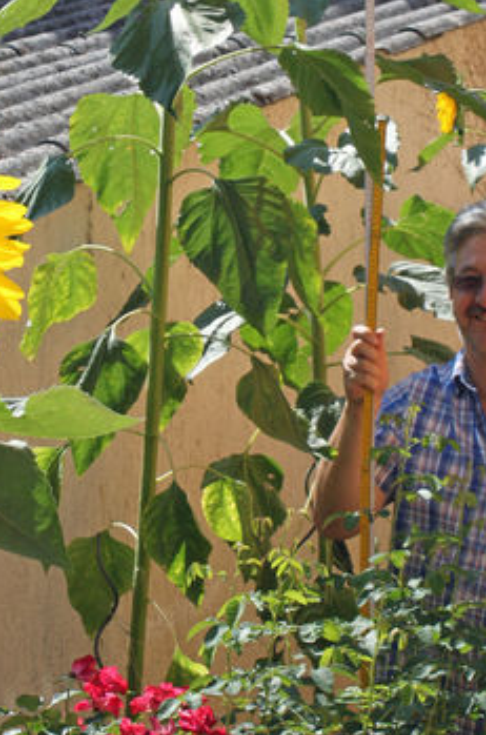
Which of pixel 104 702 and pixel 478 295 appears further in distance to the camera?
pixel 478 295

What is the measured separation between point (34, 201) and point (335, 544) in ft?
2.78

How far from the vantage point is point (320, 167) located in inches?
145

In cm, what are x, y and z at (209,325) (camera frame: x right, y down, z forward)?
(-6, -8, 387)

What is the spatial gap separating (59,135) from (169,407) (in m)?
1.17

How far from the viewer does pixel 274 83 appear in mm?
5477

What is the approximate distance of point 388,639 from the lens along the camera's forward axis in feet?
8.89

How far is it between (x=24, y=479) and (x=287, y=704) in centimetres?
94

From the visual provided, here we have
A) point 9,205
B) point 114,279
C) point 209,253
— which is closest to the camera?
point 9,205

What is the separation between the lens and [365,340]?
11.2ft

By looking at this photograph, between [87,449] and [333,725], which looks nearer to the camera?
[333,725]

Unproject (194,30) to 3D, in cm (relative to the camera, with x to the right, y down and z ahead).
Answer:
(-7, -50, 312)

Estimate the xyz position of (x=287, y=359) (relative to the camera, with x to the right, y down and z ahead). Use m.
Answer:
(0.09, -0.02, 4.13)

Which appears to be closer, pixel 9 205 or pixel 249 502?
pixel 9 205

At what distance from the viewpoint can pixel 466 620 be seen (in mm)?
3044

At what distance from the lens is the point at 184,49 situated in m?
3.06

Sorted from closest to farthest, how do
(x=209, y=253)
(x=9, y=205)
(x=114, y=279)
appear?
(x=9, y=205) < (x=209, y=253) < (x=114, y=279)

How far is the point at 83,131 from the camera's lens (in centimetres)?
367

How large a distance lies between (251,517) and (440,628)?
1.20 m

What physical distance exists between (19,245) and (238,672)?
47.2 inches

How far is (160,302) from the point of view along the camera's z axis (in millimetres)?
3441

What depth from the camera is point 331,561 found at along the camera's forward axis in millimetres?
3821

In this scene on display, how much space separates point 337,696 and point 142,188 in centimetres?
134
